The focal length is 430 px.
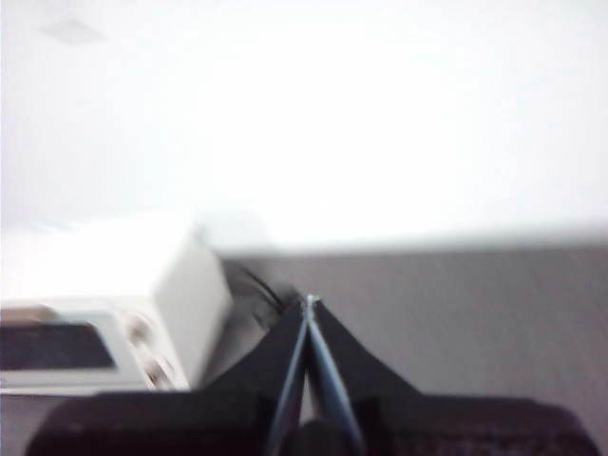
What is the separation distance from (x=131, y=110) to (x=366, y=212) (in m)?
0.489

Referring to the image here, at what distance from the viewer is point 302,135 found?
0.794 meters

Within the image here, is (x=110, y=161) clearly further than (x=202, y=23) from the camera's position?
Yes

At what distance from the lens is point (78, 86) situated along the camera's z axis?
0.795 metres

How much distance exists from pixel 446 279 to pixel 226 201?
464 millimetres

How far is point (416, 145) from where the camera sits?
2.546 ft

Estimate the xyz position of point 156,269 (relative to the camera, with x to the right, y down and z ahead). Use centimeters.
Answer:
(-20.1, 5.5, 55.3)

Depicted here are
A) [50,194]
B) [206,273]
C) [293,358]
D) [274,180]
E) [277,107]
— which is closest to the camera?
[293,358]

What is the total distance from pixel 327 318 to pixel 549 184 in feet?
2.607

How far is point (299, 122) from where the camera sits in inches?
30.74

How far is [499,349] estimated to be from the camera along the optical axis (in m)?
0.622

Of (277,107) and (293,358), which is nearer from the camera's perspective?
(293,358)

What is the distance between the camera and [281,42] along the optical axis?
2.346 feet

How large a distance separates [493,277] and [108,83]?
0.779 metres

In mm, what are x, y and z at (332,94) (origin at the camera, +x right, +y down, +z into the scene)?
(35, -230, 748)

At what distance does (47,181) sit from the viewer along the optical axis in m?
0.923

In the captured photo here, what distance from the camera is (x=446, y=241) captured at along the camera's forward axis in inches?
34.34
